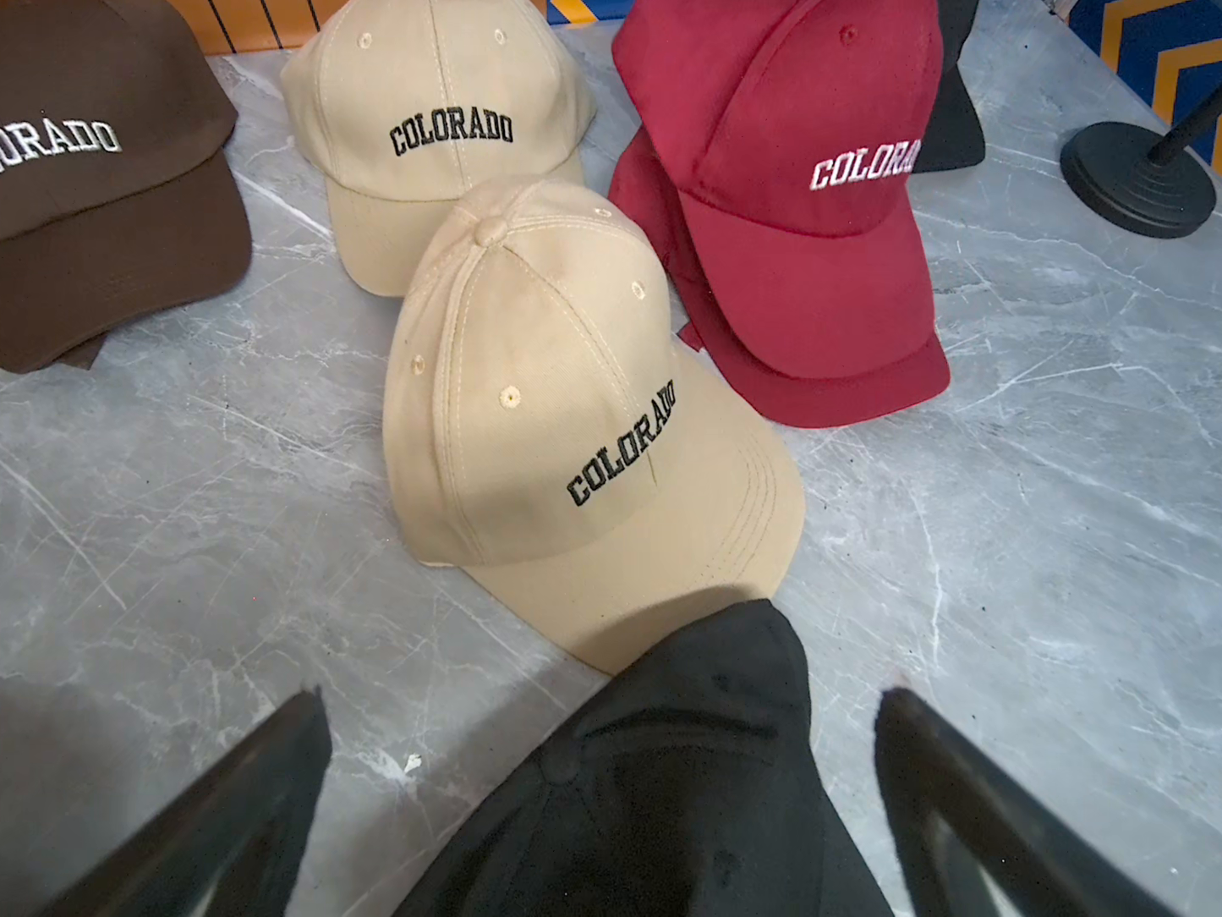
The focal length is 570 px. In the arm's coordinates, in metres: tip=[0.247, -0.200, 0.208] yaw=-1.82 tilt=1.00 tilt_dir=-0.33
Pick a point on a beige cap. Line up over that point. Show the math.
Beige cap: pixel (434, 90)
Spot straight below the gripper: (563, 738)
Error right in the image ≈ -0.091 m
Error up in the image ≈ 0.322 m
Image right, in the arm's axes = (cos(yaw), sin(yaw)) = (cos(-1.82), sin(-1.82)) = (-0.247, -0.969)
Image up, in the arm's axes = (-sin(yaw), cos(yaw)) = (0.969, -0.247)
Move = error right × image right + error up × image up = -0.091 × (-0.247, -0.969) + 0.322 × (0.969, -0.247) = (0.334, 0.009) m
New position = tip + move = (0.247, -0.200) + (0.334, 0.009) = (0.581, -0.191) m
Distance to move = √(0.334² + 0.009²) = 0.334 m
Lined up to begin with (within 0.02 m)? 0.334 ≥ 0.02, so no
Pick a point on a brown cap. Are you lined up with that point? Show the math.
Brown cap: pixel (51, 115)
Spot straight below the gripper: (563, 738)
Error right in the image ≈ -0.291 m
Error up in the image ≈ 0.278 m
Image right, in the arm's axes = (cos(yaw), sin(yaw)) = (cos(-1.82), sin(-1.82)) = (-0.247, -0.969)
Image up, in the arm's axes = (-sin(yaw), cos(yaw)) = (0.969, -0.247)
Move = error right × image right + error up × image up = -0.291 × (-0.247, -0.969) + 0.278 × (0.969, -0.247) = (0.341, 0.213) m
New position = tip + move = (0.247, -0.200) + (0.341, 0.213) = (0.588, 0.013) m
Distance to move = √(0.341² + 0.213²) = 0.402 m
Lined up (within 0.02 m)? 0.402 ≥ 0.02, so no
